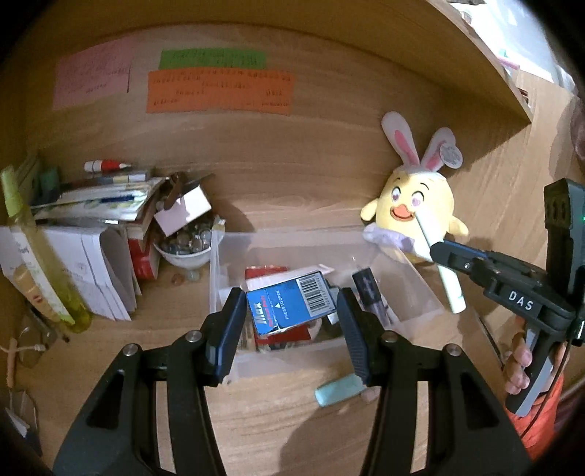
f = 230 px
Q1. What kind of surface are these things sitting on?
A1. A wood-grain surface

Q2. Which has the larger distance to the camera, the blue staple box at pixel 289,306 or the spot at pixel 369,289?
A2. The spot at pixel 369,289

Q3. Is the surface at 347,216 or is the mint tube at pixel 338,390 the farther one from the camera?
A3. The surface at 347,216

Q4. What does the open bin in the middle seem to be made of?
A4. It seems to be made of clear plastic.

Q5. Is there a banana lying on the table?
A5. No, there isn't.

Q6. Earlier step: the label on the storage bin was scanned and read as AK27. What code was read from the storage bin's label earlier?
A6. AK27

